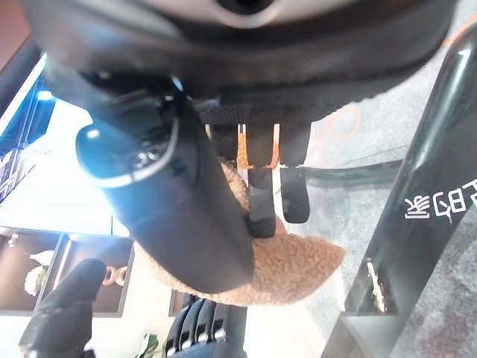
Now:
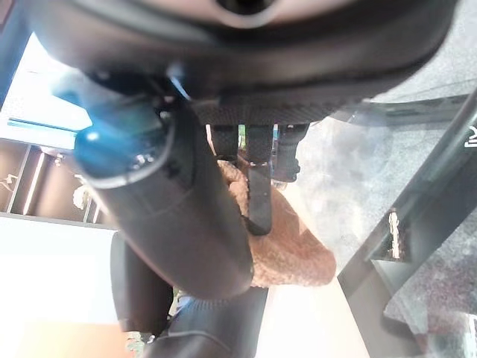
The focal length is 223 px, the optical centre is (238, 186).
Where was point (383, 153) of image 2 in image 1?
[344, 211]
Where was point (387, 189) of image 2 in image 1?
[355, 245]
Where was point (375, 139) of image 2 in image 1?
[334, 199]
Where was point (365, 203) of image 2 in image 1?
hidden
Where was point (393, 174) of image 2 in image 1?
[357, 230]
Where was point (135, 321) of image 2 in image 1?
out of view
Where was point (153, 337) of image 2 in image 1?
out of view
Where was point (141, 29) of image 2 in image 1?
on the gripper
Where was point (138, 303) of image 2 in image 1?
out of view
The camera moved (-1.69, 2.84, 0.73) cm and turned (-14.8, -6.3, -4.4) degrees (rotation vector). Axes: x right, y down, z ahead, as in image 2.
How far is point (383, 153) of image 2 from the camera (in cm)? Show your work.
In image 1: (344, 211)
Lens distortion: small
Without the rotation = (344, 211) rotated by (14.8, 6.3, 4.4) degrees = (376, 162)
Shift in y = 162 - 153 = 9 px, too small to triangulate
Depth by eye ≈ 68.1 cm
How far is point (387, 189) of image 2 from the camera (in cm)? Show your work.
In image 1: (355, 245)
Lens distortion: small
Without the rotation = (355, 245) rotated by (14.8, 6.3, 4.4) degrees = (380, 198)
Shift in y = 198 - 189 = 9 px, too small to triangulate
Depth by eye ≈ 64.4 cm
